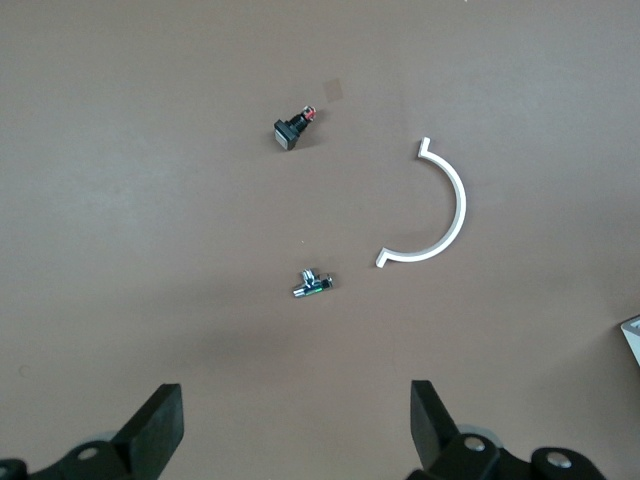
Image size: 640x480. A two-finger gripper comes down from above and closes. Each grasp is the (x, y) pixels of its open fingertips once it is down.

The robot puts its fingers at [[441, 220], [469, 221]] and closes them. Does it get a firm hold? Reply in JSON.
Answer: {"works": true}

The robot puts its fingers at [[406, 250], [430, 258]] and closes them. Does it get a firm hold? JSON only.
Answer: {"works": false, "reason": "slips"}

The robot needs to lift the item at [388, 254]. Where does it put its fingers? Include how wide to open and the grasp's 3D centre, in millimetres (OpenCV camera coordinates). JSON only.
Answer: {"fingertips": [[444, 219], [466, 226]], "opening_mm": 33, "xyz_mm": [192, -31, 561]}

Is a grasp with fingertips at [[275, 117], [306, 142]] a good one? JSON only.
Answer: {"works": true}

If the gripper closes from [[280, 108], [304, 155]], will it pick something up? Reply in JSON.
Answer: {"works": true}

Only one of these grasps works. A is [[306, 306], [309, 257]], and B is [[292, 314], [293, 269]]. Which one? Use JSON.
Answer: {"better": "A", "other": "slips"}

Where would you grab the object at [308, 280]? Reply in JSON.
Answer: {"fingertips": [[310, 262], [314, 299]]}

